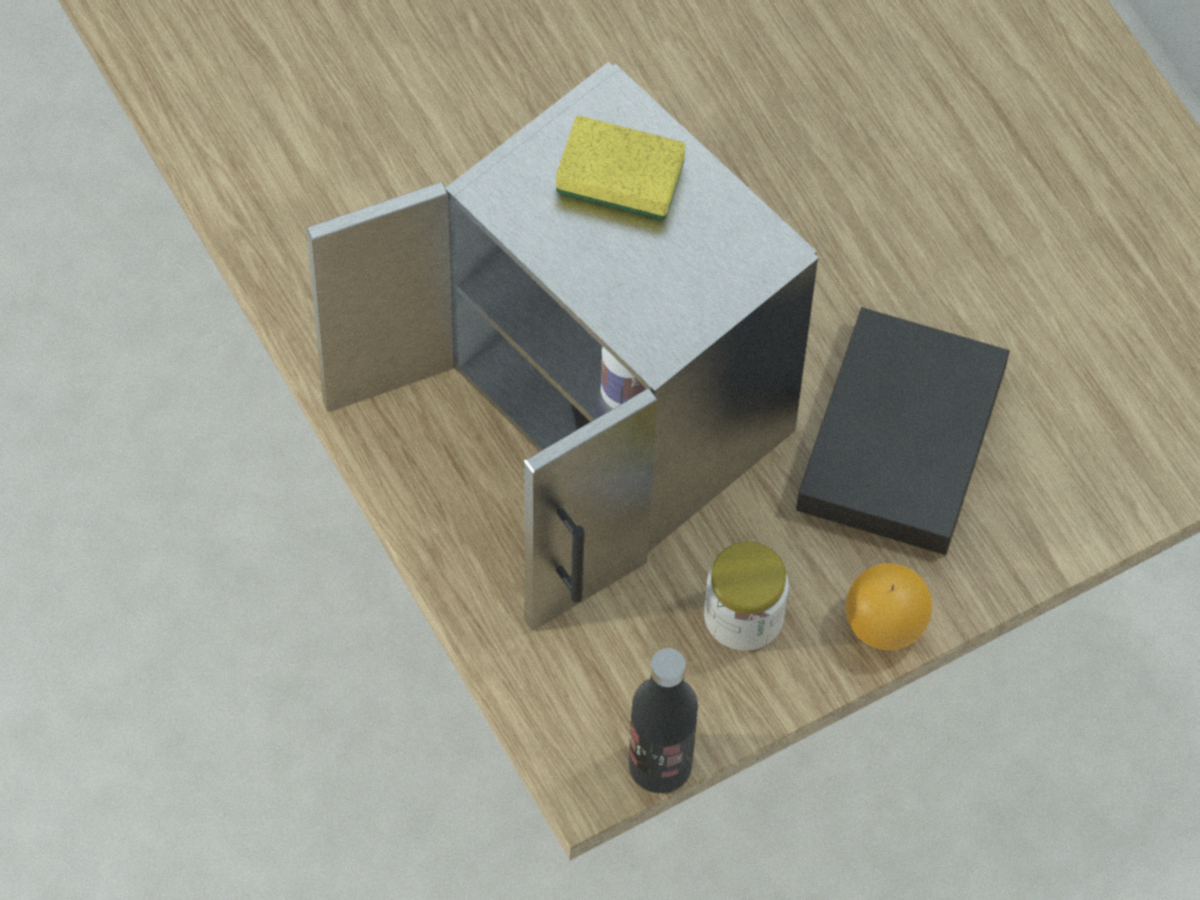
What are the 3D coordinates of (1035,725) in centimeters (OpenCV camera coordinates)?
(51.7, 32.7, 483.9)

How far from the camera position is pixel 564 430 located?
3.95 meters

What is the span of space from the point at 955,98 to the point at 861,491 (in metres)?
0.48

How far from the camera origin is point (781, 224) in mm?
3675

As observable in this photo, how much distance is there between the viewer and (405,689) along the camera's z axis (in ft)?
15.90

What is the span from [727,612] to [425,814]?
3.513 ft

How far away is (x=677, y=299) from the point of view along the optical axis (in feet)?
11.94

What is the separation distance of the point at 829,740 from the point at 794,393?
1.03 metres

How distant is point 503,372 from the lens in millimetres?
3974

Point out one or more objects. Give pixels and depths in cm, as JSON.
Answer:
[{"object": "sponge", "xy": [620, 167], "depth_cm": 366.3}, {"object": "jar", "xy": [746, 596], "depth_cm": 378.0}]

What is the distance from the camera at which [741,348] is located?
3683 mm

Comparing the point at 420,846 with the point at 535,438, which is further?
the point at 420,846

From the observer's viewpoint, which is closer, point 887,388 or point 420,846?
point 887,388

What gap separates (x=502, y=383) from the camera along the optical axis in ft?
13.02

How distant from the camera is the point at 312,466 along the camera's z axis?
4977mm

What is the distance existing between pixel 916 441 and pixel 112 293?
1490 millimetres

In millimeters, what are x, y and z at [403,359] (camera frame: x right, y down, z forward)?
(-189, -87, 3928)

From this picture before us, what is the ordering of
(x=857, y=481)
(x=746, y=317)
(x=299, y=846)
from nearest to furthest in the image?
(x=746, y=317) → (x=857, y=481) → (x=299, y=846)
